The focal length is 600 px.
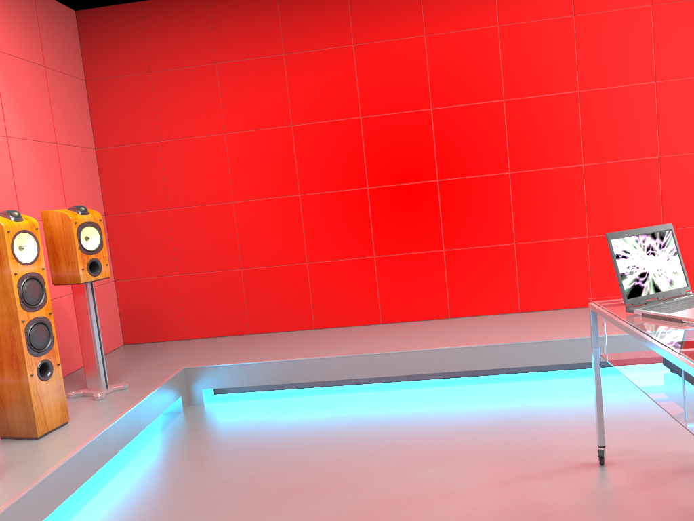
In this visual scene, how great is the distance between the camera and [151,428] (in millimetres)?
3463

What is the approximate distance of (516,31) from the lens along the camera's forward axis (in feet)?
13.4

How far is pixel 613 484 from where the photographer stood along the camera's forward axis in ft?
7.58

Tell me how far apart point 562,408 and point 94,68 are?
3.91 meters

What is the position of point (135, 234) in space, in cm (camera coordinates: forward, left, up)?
(453, 160, 20)

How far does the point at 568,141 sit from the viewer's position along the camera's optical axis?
414cm

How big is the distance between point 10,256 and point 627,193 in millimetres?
3755

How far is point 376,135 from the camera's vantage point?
427 cm

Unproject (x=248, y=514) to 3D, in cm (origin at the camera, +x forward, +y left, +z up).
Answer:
(237, 39, -100)

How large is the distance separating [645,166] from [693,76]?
0.66m

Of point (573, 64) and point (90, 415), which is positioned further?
point (573, 64)

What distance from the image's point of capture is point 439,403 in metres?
3.38

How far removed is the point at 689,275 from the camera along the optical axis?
416 cm

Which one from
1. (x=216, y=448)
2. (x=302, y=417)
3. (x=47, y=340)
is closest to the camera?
(x=47, y=340)

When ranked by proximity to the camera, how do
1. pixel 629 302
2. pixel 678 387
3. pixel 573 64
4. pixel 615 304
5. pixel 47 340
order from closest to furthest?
pixel 678 387 → pixel 629 302 → pixel 615 304 → pixel 47 340 → pixel 573 64

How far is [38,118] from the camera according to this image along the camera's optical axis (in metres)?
3.82

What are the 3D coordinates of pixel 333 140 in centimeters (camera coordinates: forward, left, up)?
(430, 9, 86)

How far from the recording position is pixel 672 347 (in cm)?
168

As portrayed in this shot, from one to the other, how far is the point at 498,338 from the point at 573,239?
41.9 inches

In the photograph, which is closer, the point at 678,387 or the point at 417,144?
the point at 678,387

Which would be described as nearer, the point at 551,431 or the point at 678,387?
the point at 678,387

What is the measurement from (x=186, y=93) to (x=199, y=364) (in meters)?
1.97

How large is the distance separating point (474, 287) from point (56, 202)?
9.52ft
